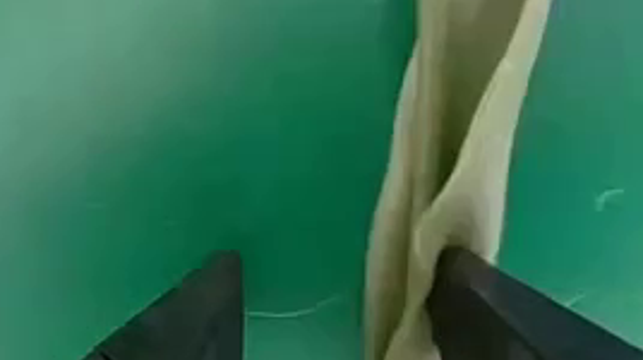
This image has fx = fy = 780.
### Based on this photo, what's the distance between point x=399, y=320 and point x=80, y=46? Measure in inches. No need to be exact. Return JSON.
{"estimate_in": 2}

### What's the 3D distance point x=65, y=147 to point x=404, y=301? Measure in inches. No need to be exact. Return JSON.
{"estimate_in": 2}

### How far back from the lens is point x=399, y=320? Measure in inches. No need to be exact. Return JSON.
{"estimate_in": 4}

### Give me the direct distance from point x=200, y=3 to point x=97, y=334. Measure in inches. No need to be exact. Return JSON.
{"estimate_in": 2}

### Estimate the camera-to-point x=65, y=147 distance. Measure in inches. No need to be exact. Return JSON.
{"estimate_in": 4}

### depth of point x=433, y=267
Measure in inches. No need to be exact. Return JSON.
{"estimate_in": 4}

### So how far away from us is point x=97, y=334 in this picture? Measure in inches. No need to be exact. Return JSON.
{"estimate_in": 4}

